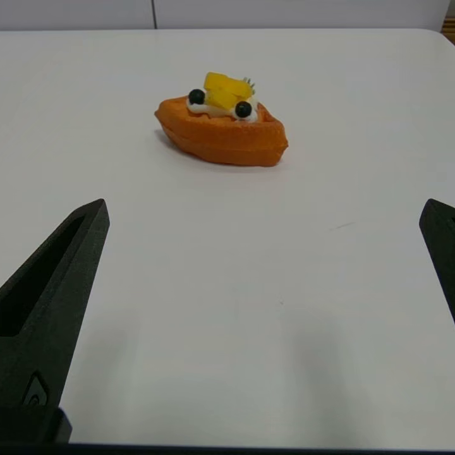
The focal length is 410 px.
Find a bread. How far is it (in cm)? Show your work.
Location: (222, 122)
Endpoints: (198, 88), (248, 165)
Apparent size = √((248 - 198)² + (165 - 88)²) = 92 px
Actual size ≈ 6.8 cm
Distance = focal length · actual size / apparent size = 410 · 6.8 / 92 = 30.3 cm
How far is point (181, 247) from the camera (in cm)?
24.6
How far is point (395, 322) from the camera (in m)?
0.200
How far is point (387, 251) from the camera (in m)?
0.239
